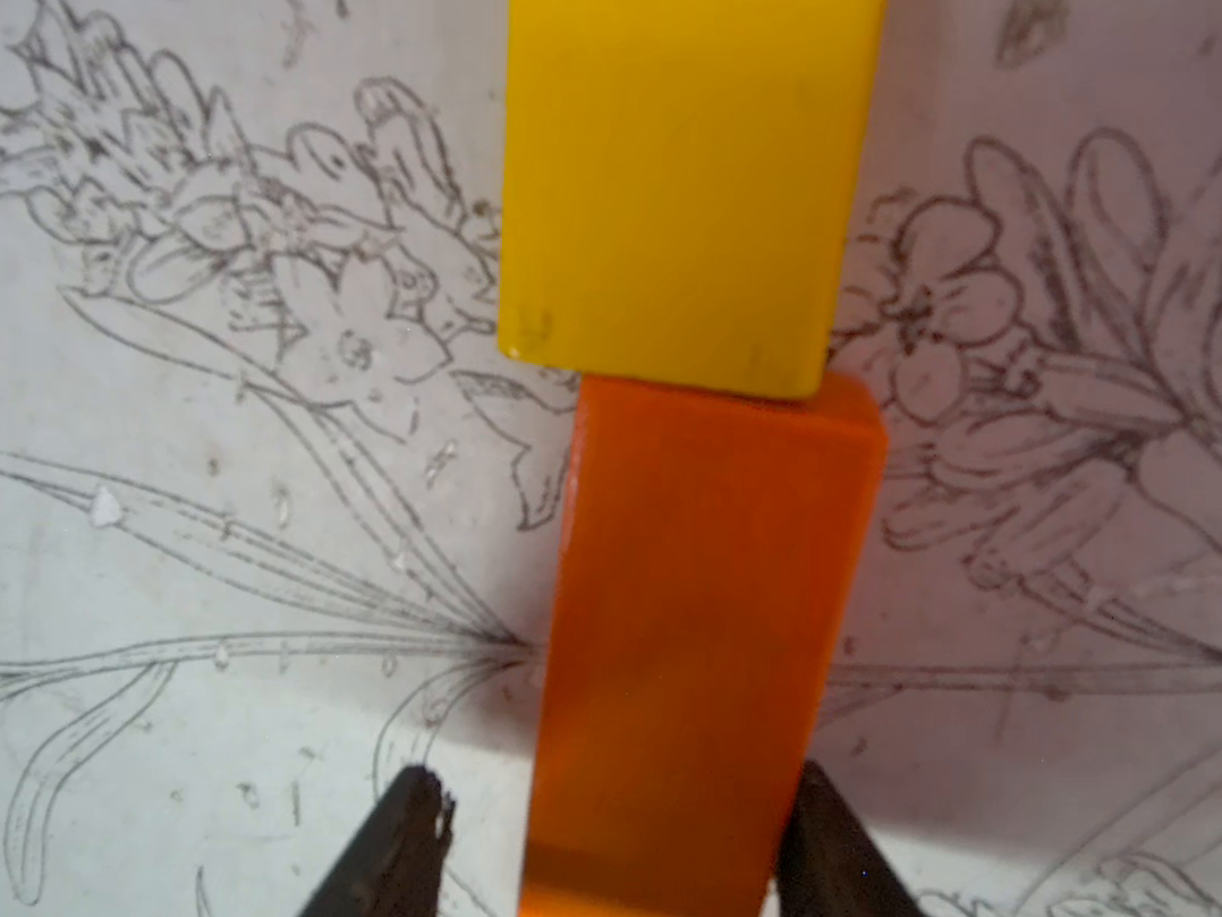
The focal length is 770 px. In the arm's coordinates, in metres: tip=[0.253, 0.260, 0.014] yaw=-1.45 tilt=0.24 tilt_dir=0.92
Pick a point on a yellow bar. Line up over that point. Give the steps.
Yellow bar: pixel (701, 64)
Where the gripper would land: (613, 815)
Gap right in the image ≈ 0.007 m
Gap up in the image ≈ 0.082 m
Image right, in the arm's axes = (cos(yaw), sin(yaw)) = (cos(-1.45), sin(-1.45)) = (0.121, -0.993)
Image up, in the arm's axes = (-sin(yaw), cos(yaw)) = (0.993, 0.121)
Move = gap right * image right + gap up * image up = 0.007 * (0.121, -0.993) + 0.082 * (0.993, 0.121) = (0.082, 0.003) m
Target = tip + move = (0.253, 0.260) + (0.082, 0.003) = (0.335, 0.263) m
Distance to move = sqrt(0.082^2 + 0.003^2) = 0.082 m
Lined up already (within 0.02 m)? 0.082 >= 0.02, so no
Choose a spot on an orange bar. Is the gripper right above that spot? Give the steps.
Orange bar: pixel (695, 630)
Where the gripper would land: (613, 815)
Gap right in the image ≈ 0.009 m
Gap up in the image ≈ 0.031 m
Image right, in the arm's axes = (cos(yaw), sin(yaw)) = (cos(-1.45), sin(-1.45)) = (0.121, -0.993)
Image up, in the arm's axes = (-sin(yaw), cos(yaw)) = (0.993, 0.121)
Move = gap right * image right + gap up * image up = 0.009 * (0.121, -0.993) + 0.031 * (0.993, 0.121) = (0.032, -0.005) m
Target = tip + move = (0.253, 0.260) + (0.032, -0.005) = (0.285, 0.255) m
Distance to move = sqrt(0.032^2 + (-0.005)^2) = 0.032 m
Lined up (within 0.02 m)? 0.032 >= 0.02, so no
